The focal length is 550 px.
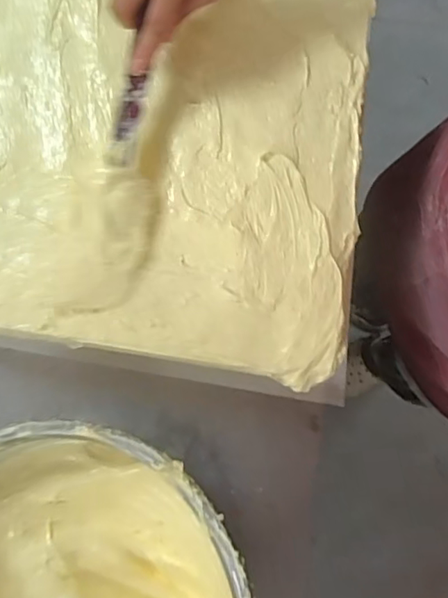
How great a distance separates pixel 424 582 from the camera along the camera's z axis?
1.26 meters

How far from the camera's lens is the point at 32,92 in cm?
43.3

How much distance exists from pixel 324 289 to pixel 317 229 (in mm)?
46

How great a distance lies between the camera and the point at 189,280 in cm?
42.8

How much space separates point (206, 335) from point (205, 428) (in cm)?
12.2

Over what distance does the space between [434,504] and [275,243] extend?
975mm

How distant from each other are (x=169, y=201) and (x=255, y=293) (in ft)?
0.32

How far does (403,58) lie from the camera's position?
4.362ft

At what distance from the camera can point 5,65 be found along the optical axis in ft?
1.41

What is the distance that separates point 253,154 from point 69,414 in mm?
286

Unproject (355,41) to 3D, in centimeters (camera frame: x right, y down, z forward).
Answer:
(11.6, -22.7, 44.7)

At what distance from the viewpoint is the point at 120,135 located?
0.40 m

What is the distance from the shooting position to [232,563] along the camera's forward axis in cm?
40.3

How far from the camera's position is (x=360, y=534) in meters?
1.25

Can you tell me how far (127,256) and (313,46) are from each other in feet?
0.79

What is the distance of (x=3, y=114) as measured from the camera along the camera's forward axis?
42.9cm

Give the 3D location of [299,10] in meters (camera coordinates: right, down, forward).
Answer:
(0.068, -0.259, 0.447)

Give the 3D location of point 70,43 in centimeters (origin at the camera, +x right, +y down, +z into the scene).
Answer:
(-13.5, -22.6, 43.6)
